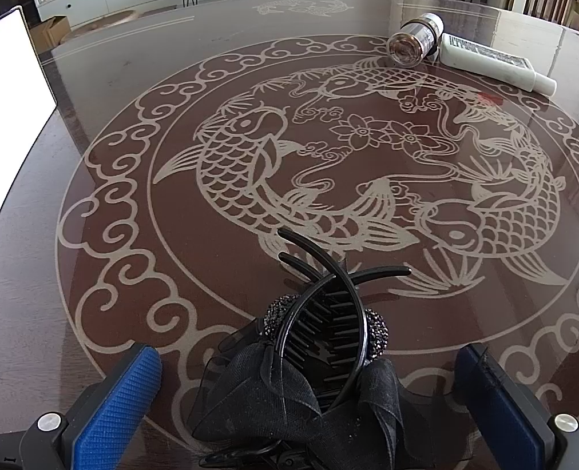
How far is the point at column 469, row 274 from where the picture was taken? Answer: It's 13 centimetres away.
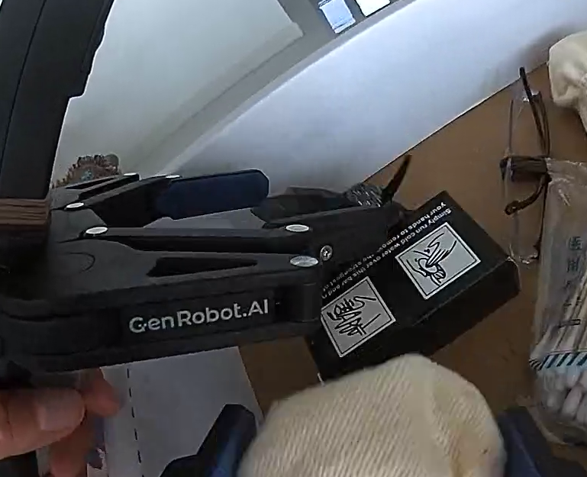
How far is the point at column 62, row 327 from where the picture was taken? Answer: It's 9 centimetres away.
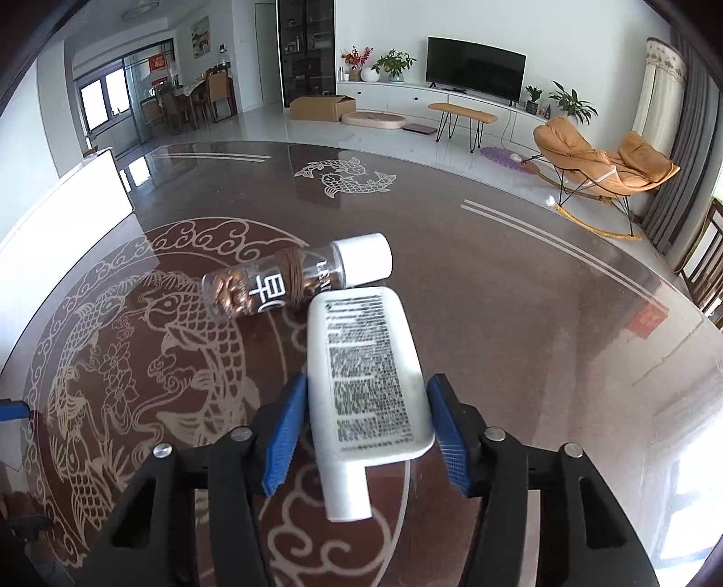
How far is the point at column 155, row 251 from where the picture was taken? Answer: It's 20 centimetres away.
